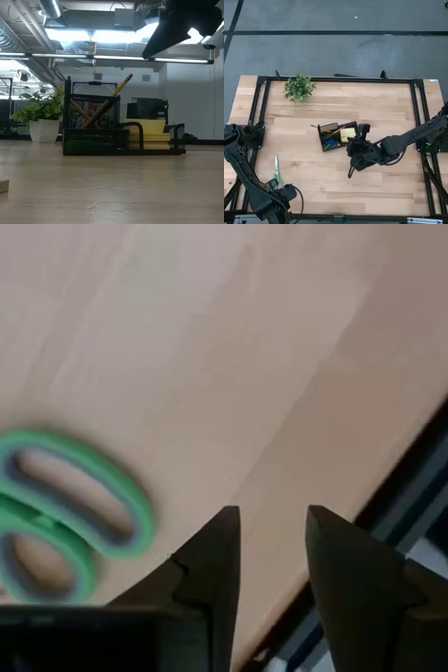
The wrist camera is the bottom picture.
**how far to the scissors at x=10, y=504 from the fingertips
(in millimeters) No need to be exact.**
125 mm

